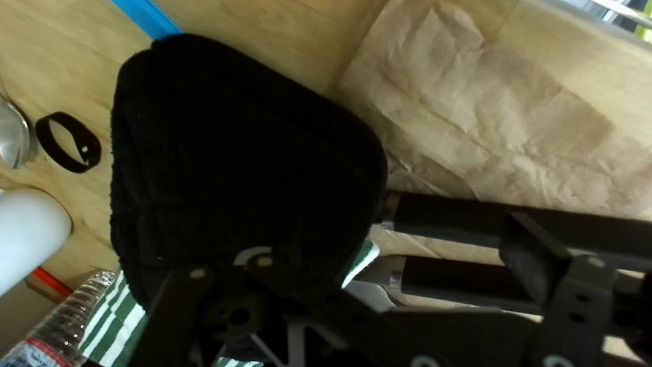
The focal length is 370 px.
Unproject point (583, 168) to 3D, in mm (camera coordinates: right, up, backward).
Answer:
(125, 8, -183)

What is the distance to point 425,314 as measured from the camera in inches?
3.74

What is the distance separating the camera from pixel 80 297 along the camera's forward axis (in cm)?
42.4

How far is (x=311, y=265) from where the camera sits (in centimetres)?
19.9

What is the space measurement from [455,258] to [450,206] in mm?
49

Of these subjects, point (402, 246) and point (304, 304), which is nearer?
point (304, 304)

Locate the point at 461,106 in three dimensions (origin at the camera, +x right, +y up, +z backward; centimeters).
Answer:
(6.6, 3.9, -18.6)

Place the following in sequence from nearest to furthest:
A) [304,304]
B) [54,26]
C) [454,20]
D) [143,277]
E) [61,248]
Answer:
[304,304] < [454,20] < [143,277] < [54,26] < [61,248]

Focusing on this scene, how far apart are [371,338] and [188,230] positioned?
153mm

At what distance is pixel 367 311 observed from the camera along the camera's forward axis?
87 millimetres

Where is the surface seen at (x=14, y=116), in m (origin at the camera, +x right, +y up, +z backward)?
(-0.275, 0.060, -0.327)

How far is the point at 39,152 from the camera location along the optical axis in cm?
36.0

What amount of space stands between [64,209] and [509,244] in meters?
0.444

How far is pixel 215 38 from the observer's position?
0.219 metres

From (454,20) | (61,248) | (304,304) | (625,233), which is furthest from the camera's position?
(61,248)

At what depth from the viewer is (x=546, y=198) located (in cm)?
19.8

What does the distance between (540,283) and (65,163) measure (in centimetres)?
37.9

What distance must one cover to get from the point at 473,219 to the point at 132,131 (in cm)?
19.6

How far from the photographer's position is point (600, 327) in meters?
0.082

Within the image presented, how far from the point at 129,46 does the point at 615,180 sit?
29.1 cm

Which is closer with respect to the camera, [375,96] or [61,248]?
[375,96]

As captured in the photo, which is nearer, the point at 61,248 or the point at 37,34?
the point at 37,34

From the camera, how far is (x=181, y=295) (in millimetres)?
98
